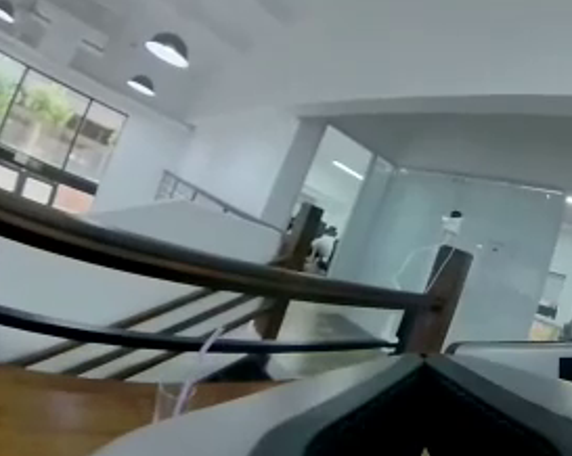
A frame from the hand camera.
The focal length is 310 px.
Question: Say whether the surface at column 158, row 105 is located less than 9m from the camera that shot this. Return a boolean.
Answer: True

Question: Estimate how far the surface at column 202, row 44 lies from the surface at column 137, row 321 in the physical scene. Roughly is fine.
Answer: 5.0m

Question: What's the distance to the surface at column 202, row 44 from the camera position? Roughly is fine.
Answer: 5.5m

